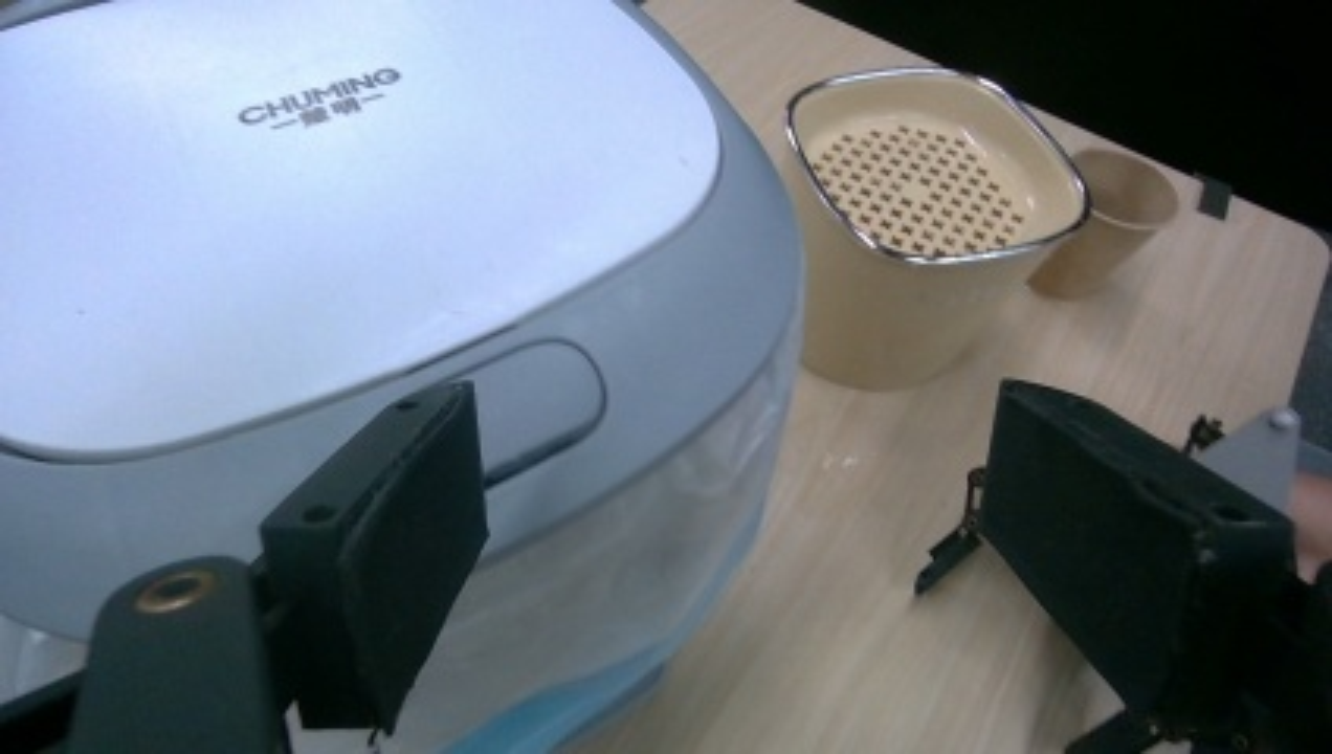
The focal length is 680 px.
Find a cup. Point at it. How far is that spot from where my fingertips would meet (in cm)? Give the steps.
Where the fingertips would meet: at (724, 422), depth ≈ 11.4 cm
Cup: at (1135, 199), depth ≈ 44.2 cm
Ahead = object depth - fingertip depth = 44.2 - 11.4 = 32.8 cm
Right of the fingertips ≈ 29.7 cm
Down from the fingertips ≈ -12.4 cm
Distance = √(ahead² + right² + down²) = √(32.8² + 29.7² + (-12.4)²) = 46.0 cm
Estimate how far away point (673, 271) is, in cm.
14.4
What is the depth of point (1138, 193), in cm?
44.1
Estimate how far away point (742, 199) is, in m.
0.158
